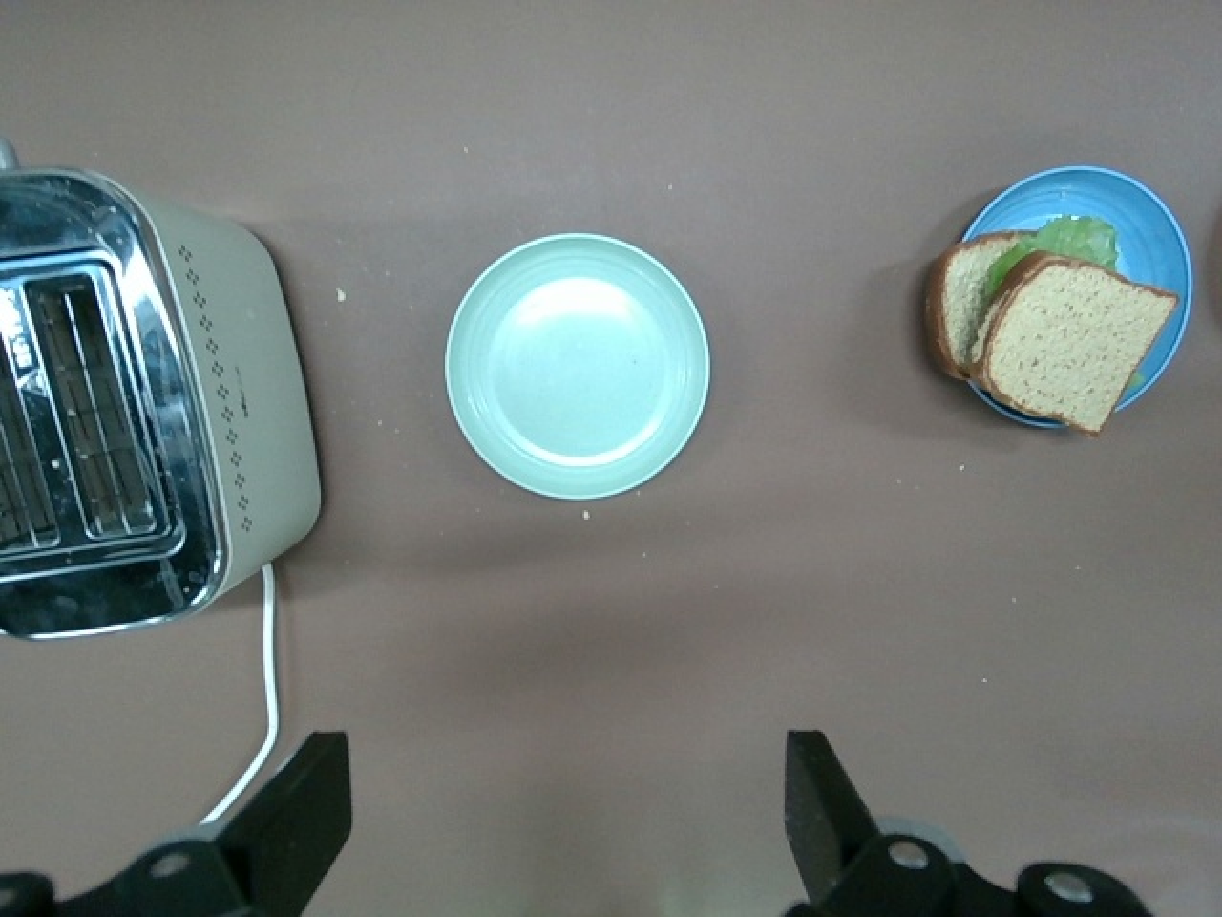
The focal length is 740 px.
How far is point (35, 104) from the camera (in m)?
0.53
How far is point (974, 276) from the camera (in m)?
0.54
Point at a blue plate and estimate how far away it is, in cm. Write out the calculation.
Location: (579, 344)
Edge pixels: (484, 273), (670, 460)
Apparent size = sqrt((670 - 484)**2 + (460 - 273)**2) = 264 px
Actual size ~ 19.8 cm
Distance = focal length * actual size / apparent size = 740 * 19.8 / 264 = 55.5 cm
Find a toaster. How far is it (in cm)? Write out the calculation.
Location: (159, 459)
Edge pixels: (160, 201), (160, 621)
Apparent size = 621 - 201 = 420 px
Actual size ~ 23.4 cm
Distance = focal length * actual size / apparent size = 740 * 23.4 / 420 = 41.2 cm
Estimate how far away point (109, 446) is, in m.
0.41
